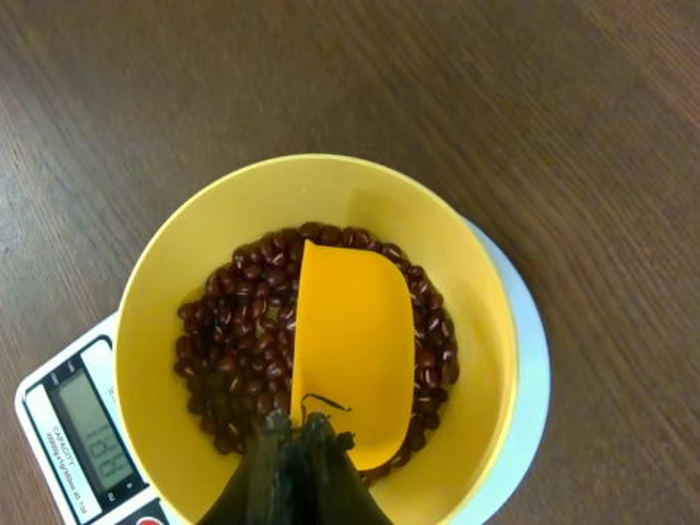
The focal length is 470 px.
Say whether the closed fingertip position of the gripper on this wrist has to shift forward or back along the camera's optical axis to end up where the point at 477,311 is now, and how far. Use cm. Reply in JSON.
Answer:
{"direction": "forward", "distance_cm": 5.8}

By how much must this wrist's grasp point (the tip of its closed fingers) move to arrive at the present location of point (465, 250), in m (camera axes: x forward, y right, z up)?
(0.051, 0.044, 0.038)

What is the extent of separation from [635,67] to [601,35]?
0.074 ft

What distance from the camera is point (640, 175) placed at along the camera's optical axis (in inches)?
8.98

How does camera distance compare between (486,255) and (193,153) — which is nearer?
(486,255)

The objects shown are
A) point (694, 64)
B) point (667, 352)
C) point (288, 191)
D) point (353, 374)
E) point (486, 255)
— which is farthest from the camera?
point (694, 64)

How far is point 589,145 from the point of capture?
0.232 meters

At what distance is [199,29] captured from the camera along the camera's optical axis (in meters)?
0.256

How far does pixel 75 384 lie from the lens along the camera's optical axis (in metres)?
0.203

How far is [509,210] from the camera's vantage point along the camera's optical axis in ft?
0.747

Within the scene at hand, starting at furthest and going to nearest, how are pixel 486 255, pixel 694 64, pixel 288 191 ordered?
pixel 694 64 > pixel 288 191 > pixel 486 255

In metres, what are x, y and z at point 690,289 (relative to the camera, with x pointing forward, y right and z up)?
(0.217, 0.145, -0.012)

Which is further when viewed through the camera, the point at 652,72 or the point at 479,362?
the point at 652,72

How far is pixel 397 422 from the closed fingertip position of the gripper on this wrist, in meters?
0.026

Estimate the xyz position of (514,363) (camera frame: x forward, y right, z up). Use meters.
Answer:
(0.133, 0.044, -0.027)

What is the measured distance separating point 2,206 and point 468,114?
0.832 feet

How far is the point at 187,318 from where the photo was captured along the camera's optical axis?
0.169 metres

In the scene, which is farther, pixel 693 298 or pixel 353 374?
pixel 693 298

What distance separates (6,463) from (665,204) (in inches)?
13.18

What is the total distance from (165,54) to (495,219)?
197mm

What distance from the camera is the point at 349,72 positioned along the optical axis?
0.807ft

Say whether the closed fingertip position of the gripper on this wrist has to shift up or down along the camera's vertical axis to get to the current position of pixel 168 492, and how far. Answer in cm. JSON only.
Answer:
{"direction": "down", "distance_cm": 3.4}

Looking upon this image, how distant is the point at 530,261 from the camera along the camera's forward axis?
0.223 meters

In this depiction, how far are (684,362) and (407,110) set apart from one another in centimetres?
16.5

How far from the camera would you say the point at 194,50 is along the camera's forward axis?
0.254m

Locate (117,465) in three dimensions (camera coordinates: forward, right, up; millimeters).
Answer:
(196, -101, -89)

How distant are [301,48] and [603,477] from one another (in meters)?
0.245
